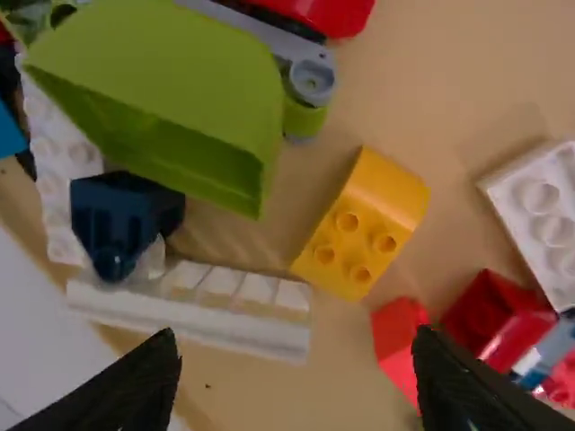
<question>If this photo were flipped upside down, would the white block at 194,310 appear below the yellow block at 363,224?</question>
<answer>No</answer>
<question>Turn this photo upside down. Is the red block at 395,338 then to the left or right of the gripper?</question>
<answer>Left</answer>
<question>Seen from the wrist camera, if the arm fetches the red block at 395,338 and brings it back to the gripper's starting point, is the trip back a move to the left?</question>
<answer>Yes</answer>
